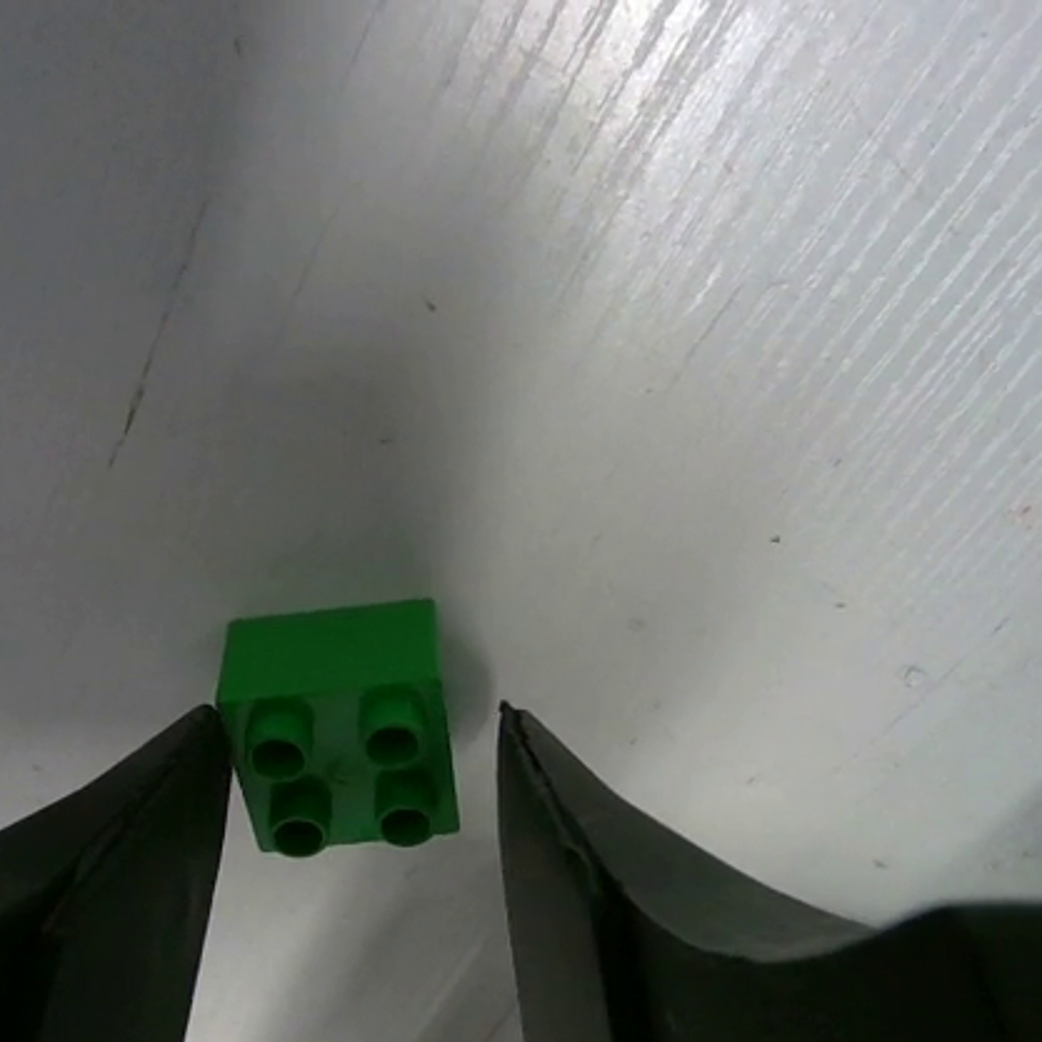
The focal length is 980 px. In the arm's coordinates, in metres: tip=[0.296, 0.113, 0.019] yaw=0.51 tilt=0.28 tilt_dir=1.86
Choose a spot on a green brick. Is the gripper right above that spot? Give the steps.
Green brick: at (333, 705)
Spot straight below the gripper: (361, 723)
Offset right in the image ≈ -0.004 m
Offset up in the image ≈ 0.010 m
Image right, in the arm's axes = (cos(yaw), sin(yaw)) = (cos(0.51), sin(0.51)) = (0.873, 0.488)
Image up, in the arm's axes = (-sin(yaw), cos(yaw)) = (-0.488, 0.873)
Move = offset right × image right + offset up × image up = -0.004 × (0.873, 0.488) + 0.010 × (-0.488, 0.873) = (-0.008, 0.007) m
Goal = tip + move = (0.296, 0.113) + (-0.008, 0.007) = (0.288, 0.120) m
Length of the move = √((-0.008)² + 0.007²) = 0.011 m
Lined up (within 0.02 m)? 0.011 < 0.02, so yes
